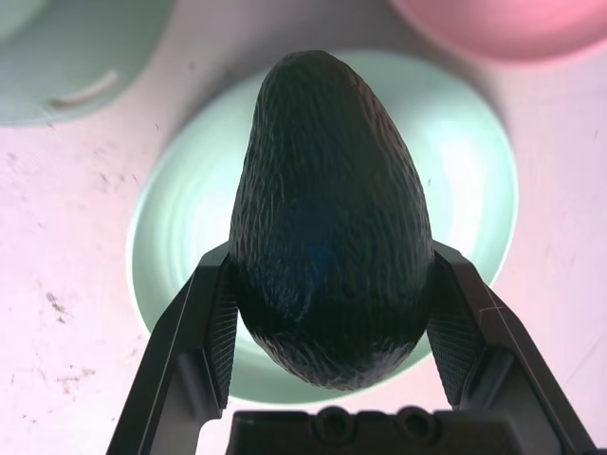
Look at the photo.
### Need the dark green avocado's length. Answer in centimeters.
~8.4 centimetres

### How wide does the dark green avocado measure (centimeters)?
~5.1 centimetres

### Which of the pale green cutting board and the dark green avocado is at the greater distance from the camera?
the pale green cutting board

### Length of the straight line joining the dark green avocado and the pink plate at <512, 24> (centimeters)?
~13.4 centimetres

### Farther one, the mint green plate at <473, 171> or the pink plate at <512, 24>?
the mint green plate

